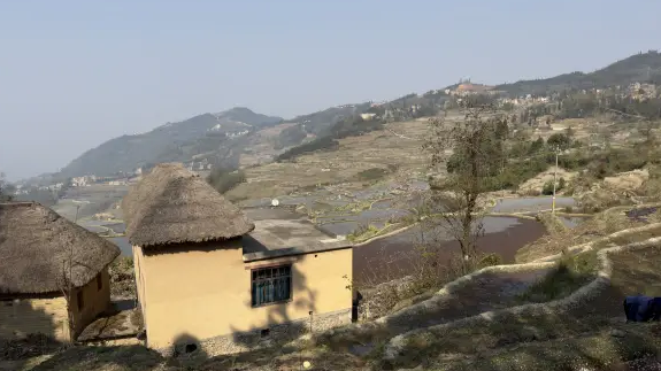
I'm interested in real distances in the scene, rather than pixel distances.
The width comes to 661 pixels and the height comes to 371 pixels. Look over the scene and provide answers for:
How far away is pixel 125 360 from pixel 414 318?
333 inches

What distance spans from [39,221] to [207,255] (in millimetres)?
6727

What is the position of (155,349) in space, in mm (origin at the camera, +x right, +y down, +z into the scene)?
(-5411, 5100, 15432)

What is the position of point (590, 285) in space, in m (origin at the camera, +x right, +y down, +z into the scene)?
(9.15, 3.53, 17.15)

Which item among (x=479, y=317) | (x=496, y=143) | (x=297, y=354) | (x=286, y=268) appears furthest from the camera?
(x=496, y=143)

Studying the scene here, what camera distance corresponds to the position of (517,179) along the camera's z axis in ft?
204

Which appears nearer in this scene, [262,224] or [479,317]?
[479,317]

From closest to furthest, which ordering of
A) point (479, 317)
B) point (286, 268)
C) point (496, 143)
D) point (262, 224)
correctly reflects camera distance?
point (479, 317) < point (286, 268) < point (262, 224) < point (496, 143)

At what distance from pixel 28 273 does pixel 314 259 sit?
9112 millimetres

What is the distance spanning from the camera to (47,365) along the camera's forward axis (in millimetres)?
11587

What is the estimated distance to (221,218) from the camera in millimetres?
15486

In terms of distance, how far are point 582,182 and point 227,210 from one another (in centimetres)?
4959

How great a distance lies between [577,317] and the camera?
47.1 feet

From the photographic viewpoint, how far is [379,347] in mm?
11725

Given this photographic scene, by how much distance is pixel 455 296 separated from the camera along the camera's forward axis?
17.8 m

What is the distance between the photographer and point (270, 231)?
768 inches

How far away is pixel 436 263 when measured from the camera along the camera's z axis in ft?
74.5

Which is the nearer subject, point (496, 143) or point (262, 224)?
point (262, 224)

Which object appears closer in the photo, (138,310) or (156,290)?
(156,290)

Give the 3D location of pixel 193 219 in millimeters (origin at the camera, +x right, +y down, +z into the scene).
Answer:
(-4179, 1059, 15234)

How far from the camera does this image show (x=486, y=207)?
43.7 meters

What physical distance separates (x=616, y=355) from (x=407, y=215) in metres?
33.4

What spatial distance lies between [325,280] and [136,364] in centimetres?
794
